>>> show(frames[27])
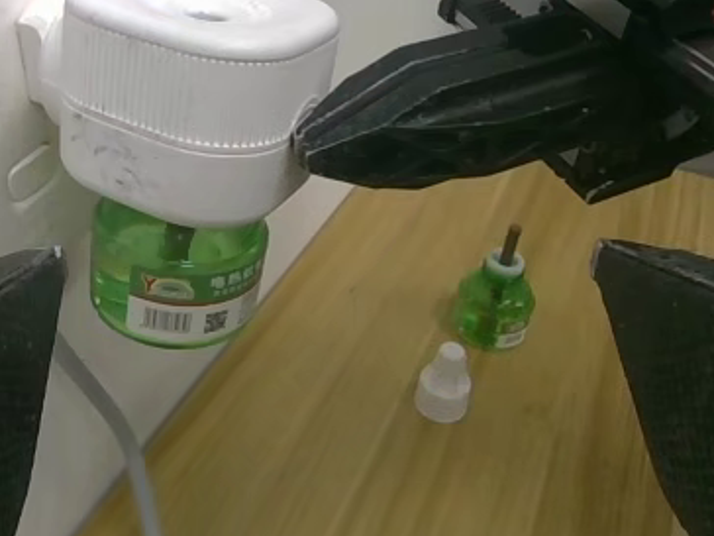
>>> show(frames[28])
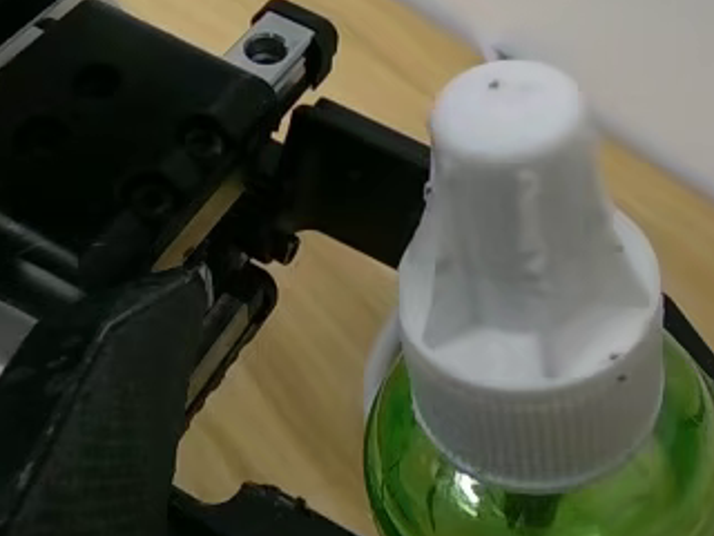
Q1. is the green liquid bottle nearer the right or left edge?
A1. Right.

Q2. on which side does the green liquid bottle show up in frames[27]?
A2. Left.

